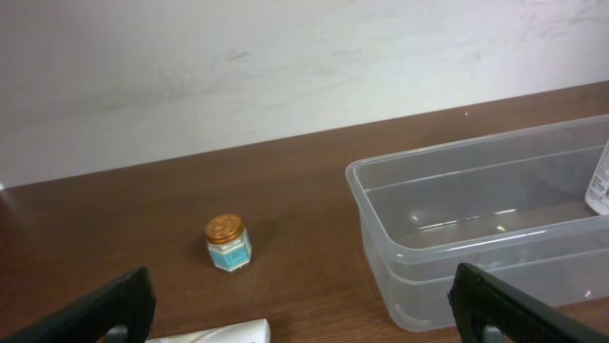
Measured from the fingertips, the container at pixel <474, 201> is 30.6 centimeters away.
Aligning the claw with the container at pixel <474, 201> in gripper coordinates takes 18.6 centimeters right and 10.5 centimeters down.
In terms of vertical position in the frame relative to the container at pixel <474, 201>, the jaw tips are further down.
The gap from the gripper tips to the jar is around 23.7 centimeters.
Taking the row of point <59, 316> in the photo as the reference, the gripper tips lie above it.
